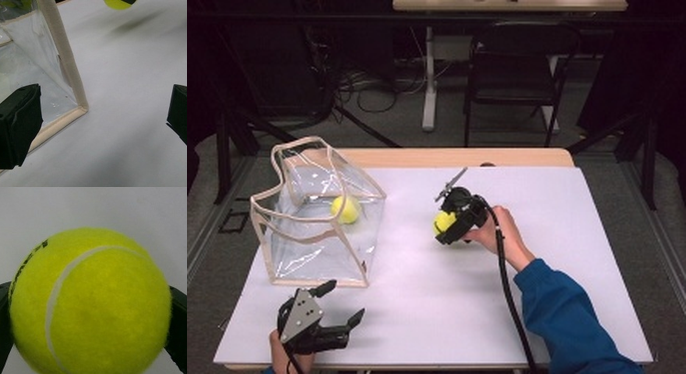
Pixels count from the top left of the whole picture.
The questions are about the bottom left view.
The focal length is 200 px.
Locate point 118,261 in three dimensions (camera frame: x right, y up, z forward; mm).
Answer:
(8, 6, 66)

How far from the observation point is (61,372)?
0.211ft

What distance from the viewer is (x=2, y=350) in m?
0.070

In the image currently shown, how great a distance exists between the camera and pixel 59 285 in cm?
6.1

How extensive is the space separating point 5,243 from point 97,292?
127 millimetres

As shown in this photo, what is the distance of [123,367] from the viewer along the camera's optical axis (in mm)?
64

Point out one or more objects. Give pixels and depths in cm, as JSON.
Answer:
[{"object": "tennis ball", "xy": [91, 311], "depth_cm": 6.1}]

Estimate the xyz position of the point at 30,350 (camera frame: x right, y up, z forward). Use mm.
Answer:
(-21, -24, 66)

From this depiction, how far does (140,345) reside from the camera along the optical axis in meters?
0.064

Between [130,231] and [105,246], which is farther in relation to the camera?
[130,231]

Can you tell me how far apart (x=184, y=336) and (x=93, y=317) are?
0.040m

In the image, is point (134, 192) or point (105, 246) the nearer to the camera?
point (105, 246)

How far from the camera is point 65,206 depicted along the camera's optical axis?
17.0 centimetres

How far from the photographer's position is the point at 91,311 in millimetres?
61

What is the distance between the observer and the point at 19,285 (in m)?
0.068

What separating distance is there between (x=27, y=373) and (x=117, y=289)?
4.57 inches
